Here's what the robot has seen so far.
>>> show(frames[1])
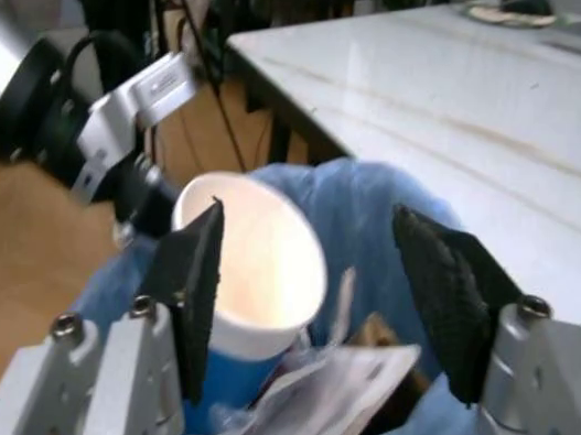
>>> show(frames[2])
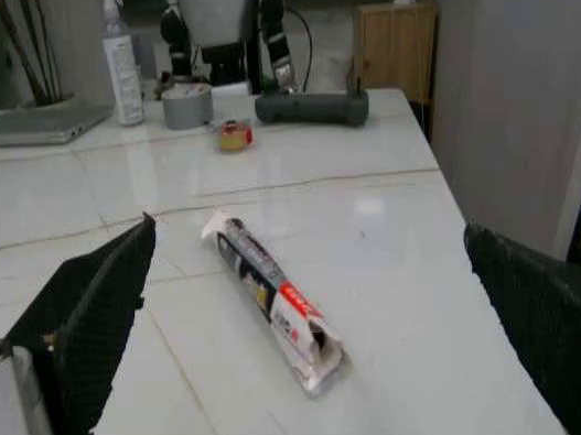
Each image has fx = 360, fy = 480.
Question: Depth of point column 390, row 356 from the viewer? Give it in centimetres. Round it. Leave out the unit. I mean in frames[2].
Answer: 27

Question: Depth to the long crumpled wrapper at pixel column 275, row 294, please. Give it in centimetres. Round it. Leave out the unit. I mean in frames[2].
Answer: 28

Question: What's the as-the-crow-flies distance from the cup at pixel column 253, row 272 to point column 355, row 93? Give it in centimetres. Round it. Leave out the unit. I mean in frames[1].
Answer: 37

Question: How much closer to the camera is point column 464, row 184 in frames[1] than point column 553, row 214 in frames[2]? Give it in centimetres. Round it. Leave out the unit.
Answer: 29

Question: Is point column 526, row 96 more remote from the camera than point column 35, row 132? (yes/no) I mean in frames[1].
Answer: Yes

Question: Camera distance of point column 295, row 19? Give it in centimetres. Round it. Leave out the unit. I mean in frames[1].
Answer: 177

